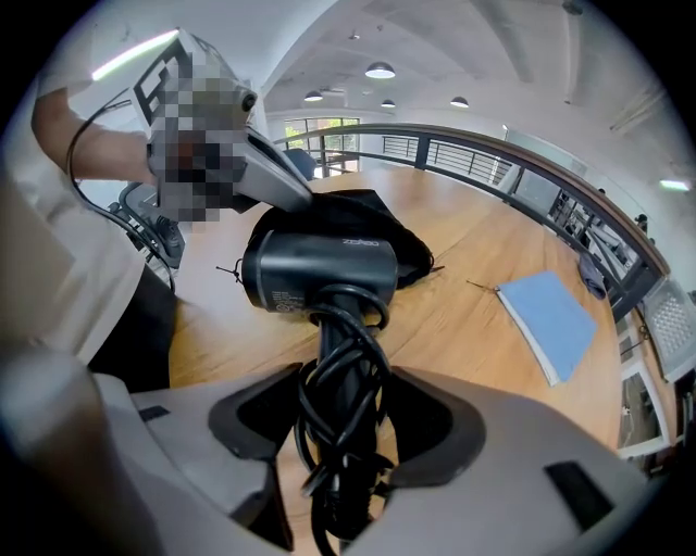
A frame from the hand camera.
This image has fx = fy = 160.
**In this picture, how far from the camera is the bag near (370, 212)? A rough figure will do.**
approximately 14 centimetres

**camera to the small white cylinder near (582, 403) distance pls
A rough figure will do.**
can't see any small white cylinder

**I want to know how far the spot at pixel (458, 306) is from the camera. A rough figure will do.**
approximately 17 centimetres

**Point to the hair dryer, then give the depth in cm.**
(321, 273), 12 centimetres

